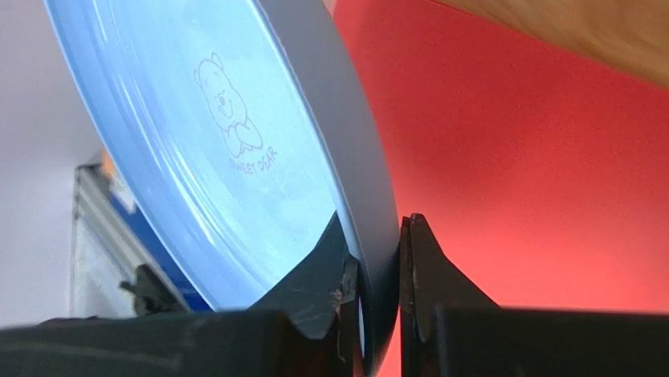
the camera and the spot at (256,231) less than 100 mm apart?
No

What distance separates the spot at (463,34) from the camera?
260 mm

Check if the spot at (242,90) is closer to camera than the spot at (30,301).
Yes

Calculate the distance from the spot at (242,90) to the spot at (463,34).
143 mm

what's the real distance the spot at (76,98) to the spot at (199,96)
577 mm

Find the depth of the spot at (619,257).
224 mm

By how much does the camera's distance to the spot at (76,98) exceed its distance to the spot at (199,96)?
498 mm

